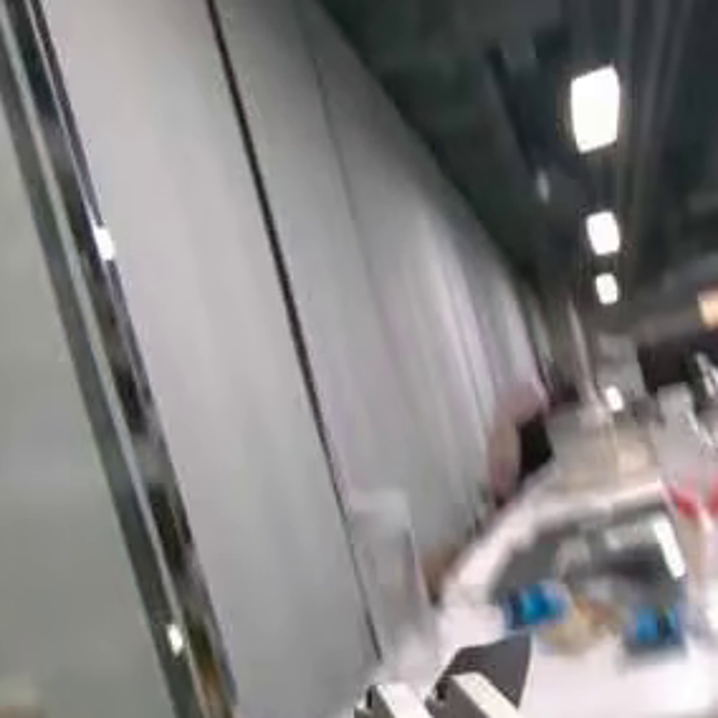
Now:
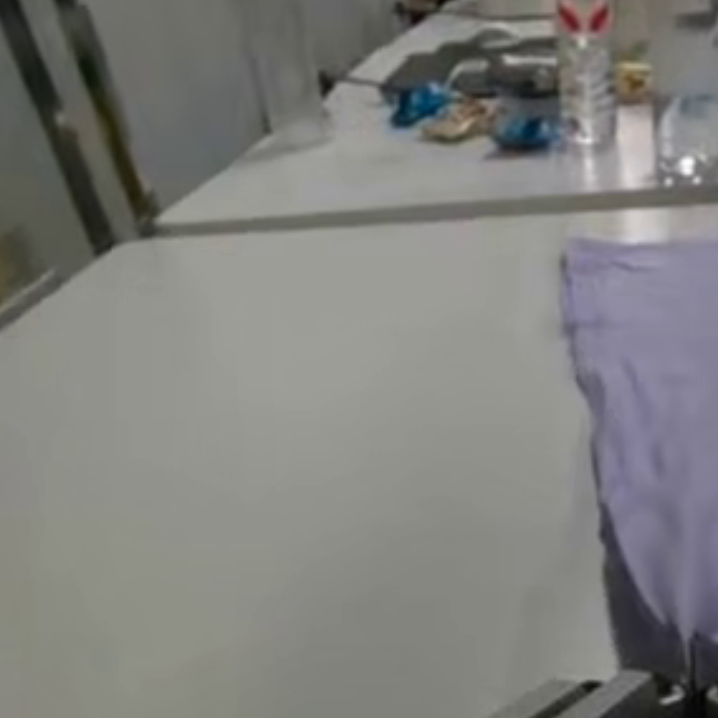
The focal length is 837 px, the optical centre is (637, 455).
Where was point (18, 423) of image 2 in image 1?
out of view
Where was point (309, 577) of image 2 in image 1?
out of view
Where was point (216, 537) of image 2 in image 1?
out of view
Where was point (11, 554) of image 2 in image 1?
out of view
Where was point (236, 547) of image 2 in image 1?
out of view
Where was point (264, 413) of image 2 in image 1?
out of view
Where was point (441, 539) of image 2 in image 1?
out of view
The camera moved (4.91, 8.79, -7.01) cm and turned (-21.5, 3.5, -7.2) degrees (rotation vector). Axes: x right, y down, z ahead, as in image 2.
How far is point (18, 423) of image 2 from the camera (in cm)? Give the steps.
Match in image 1: out of view, so can't triangulate
Depth ≈ 42.6 cm
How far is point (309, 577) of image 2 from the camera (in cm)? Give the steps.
Match in image 1: out of view, so can't triangulate
Depth ≈ 31.9 cm
